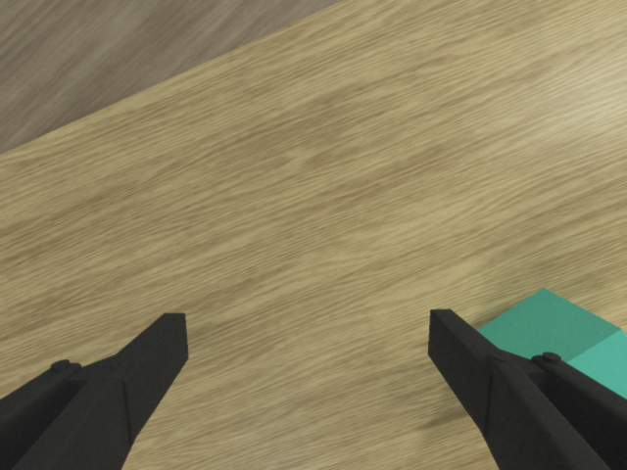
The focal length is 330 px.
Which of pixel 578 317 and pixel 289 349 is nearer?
pixel 578 317

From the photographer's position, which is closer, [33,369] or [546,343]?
[546,343]

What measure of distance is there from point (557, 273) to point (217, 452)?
0.959 feet

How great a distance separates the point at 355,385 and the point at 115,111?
0.254 metres

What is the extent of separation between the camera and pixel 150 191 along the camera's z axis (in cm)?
22.4

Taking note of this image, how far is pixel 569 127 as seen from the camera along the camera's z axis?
0.717ft

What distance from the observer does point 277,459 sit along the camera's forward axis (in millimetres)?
269

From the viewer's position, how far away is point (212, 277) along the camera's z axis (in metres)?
0.237

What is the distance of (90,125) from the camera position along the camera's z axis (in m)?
0.215

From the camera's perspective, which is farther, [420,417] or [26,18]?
[420,417]

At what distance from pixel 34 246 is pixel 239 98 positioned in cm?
17.4

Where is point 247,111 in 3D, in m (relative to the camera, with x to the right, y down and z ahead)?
(-0.042, -0.079, 0.214)

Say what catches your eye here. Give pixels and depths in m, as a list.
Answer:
- cube (563, 337): 0.198 m

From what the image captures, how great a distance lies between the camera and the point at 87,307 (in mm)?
240

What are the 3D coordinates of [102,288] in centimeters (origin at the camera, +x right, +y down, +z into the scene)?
(-15.0, 3.8, 23.7)

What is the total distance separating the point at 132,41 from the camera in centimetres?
20.6

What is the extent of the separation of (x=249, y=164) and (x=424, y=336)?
0.579 feet

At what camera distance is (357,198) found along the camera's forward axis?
0.743 feet
